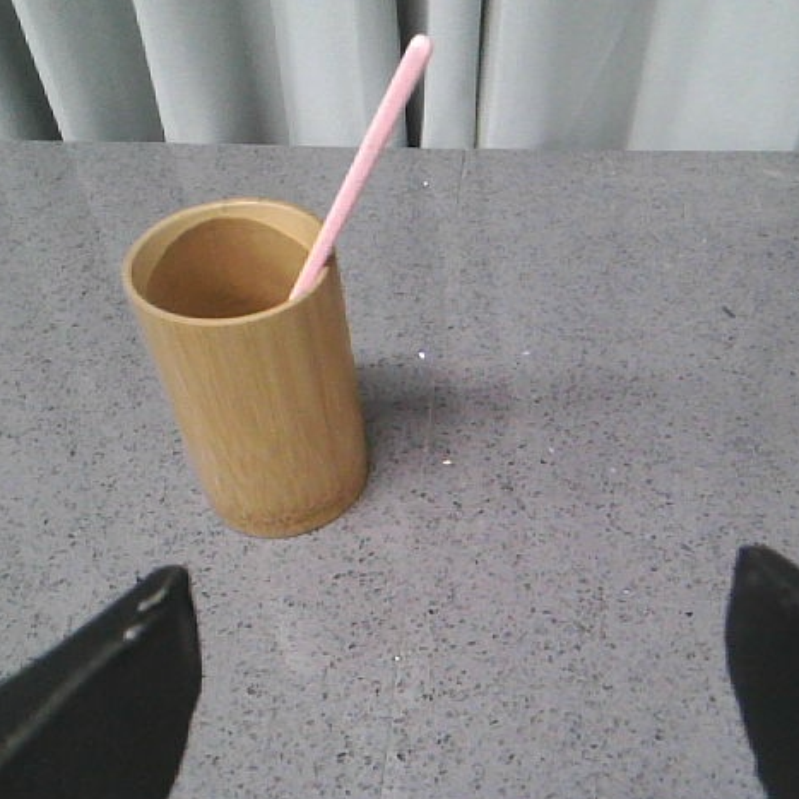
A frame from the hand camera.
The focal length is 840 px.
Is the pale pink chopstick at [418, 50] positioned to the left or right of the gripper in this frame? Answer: Left
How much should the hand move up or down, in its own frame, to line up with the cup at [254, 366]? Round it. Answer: Down: 0.03 m
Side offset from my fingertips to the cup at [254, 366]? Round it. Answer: Left: 0.08 m
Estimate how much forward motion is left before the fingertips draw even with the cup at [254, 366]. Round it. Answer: 0.19 m
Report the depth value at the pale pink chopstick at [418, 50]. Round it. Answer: 0.25 m
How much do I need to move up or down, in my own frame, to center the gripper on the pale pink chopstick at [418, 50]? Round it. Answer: Up: 0.08 m
